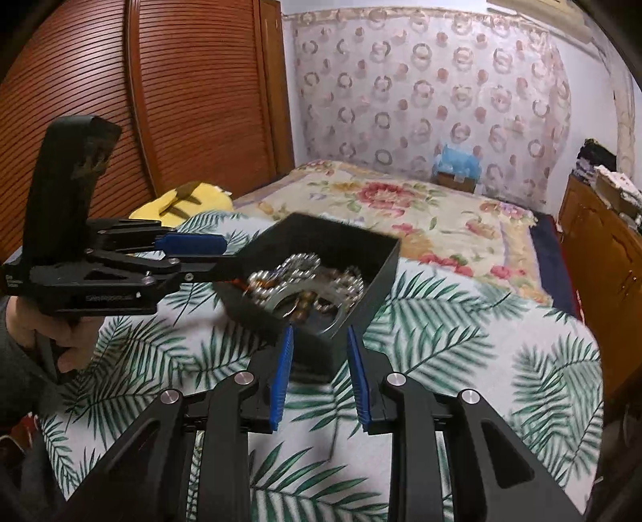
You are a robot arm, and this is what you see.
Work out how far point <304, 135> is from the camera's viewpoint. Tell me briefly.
In this image, the depth of point <304, 135> is roughly 2111 mm.

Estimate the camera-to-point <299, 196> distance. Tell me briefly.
Measured from the camera, point <299, 196> is 1075 mm away.

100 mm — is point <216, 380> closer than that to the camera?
No.

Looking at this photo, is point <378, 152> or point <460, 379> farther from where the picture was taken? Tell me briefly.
Of point <378, 152> and point <460, 379>, the more remote from the camera is point <378, 152>.

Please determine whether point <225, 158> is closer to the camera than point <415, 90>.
Yes.

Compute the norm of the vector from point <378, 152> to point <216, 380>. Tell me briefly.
distance from point <378, 152> to point <216, 380> is roughly 2107 mm

